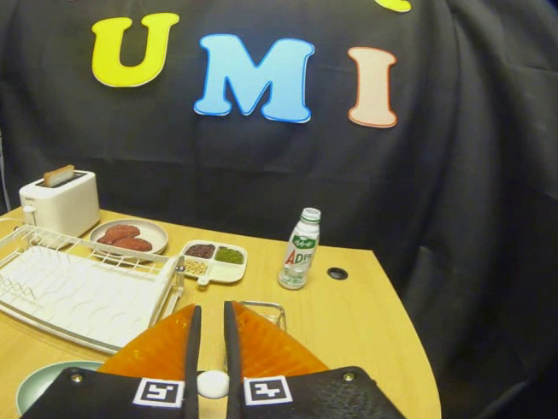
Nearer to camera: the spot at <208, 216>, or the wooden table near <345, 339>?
The wooden table near <345, 339>.
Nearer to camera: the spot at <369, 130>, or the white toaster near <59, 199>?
The white toaster near <59, 199>.
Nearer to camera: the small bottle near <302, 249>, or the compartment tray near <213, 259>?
The small bottle.
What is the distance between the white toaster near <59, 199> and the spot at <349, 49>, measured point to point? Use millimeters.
922 mm.
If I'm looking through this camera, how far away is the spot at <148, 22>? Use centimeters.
63 cm.
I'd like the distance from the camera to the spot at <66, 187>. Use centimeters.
50 cm.
